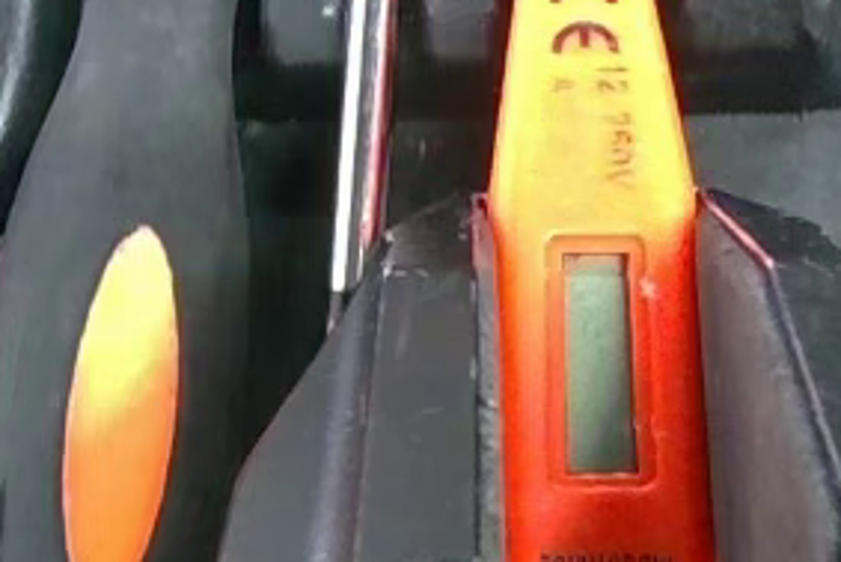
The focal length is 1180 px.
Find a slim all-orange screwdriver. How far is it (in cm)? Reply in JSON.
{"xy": [589, 230], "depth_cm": 9.2}
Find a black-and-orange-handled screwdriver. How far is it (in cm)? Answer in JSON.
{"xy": [108, 435], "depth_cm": 9.7}
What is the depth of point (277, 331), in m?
0.115
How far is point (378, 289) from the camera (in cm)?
8.2
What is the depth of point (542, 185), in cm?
9.4
